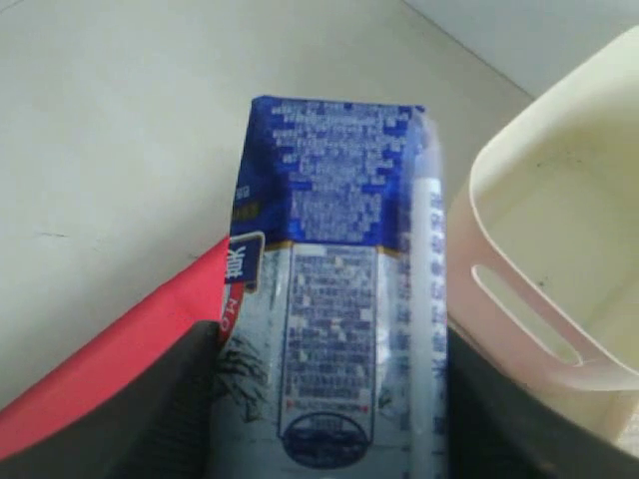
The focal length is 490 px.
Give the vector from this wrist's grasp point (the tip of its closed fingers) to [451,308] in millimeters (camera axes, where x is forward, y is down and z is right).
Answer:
(263, 35, 103)

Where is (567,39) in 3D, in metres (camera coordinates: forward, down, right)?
(0.432, -0.157, 0.217)

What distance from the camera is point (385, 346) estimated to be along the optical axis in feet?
0.298

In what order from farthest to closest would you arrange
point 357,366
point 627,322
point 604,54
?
point 627,322
point 604,54
point 357,366

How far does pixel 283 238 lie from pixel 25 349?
36.2cm

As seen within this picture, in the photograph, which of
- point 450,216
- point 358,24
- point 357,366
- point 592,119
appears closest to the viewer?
point 357,366

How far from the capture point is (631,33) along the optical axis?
346mm

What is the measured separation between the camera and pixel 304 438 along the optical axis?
0.085 m

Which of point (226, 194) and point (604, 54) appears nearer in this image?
point (604, 54)

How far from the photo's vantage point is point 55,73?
476 mm

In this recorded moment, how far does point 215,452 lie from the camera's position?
0.309ft

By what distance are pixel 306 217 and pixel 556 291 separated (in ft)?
1.237

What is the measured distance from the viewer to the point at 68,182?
432 mm

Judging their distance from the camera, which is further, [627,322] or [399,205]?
[627,322]

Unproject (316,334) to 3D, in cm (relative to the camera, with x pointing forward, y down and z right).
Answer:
(9.2, 2.1, 0.0)

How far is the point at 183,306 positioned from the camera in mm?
371

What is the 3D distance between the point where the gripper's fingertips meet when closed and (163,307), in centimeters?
27.4

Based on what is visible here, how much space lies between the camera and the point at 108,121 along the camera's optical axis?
0.458m

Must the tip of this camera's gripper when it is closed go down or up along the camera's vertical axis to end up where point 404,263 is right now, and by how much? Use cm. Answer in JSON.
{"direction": "up", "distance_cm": 2.5}

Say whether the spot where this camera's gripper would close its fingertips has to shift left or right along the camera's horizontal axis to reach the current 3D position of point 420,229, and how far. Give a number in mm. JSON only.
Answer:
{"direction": "right", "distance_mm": 19}

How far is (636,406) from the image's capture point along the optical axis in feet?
1.147

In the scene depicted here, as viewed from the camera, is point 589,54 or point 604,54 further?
point 589,54

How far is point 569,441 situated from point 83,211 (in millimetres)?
425

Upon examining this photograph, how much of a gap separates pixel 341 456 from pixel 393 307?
1.07 inches

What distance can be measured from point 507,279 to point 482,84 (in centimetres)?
28.4

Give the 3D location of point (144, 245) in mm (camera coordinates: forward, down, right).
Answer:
(412, 22, -144)
